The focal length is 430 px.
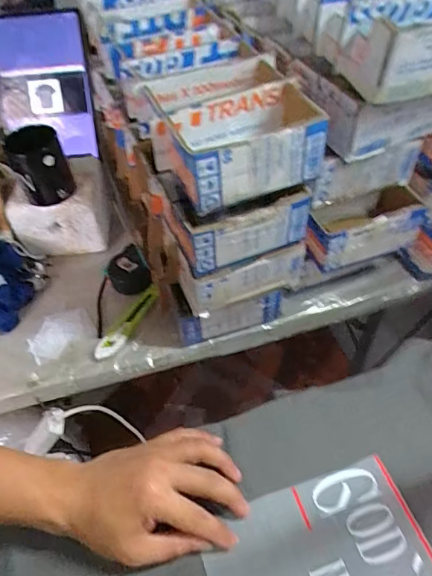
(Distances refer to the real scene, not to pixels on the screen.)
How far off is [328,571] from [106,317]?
478mm

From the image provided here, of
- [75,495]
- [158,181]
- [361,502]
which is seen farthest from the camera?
[158,181]

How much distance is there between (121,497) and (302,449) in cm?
19.3

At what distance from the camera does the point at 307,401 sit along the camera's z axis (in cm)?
45.3

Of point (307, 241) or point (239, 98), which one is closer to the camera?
point (239, 98)

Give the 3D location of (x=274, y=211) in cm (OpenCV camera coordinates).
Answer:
(6.7, -8.8, 50.1)

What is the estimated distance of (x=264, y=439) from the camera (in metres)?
0.446

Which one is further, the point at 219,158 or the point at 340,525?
the point at 219,158

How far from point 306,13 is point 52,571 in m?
0.654

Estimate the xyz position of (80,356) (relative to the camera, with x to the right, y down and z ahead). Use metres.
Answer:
(-0.211, 0.107, 0.674)

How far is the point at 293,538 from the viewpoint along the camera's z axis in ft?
1.240

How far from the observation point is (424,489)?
0.395 meters

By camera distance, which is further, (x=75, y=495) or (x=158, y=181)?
(x=158, y=181)

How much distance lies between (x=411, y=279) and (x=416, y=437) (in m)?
0.341

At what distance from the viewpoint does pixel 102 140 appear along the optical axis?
0.970 meters

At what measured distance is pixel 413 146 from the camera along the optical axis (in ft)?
1.898

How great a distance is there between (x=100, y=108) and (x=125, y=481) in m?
0.710

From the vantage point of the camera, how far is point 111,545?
0.351m

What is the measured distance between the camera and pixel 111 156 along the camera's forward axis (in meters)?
0.871

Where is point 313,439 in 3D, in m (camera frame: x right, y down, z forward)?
(0.101, 0.156, 0.447)

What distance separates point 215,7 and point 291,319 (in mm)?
513

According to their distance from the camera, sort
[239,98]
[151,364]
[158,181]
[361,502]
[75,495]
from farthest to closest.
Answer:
[151,364]
[158,181]
[239,98]
[361,502]
[75,495]

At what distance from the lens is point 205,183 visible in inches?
17.76
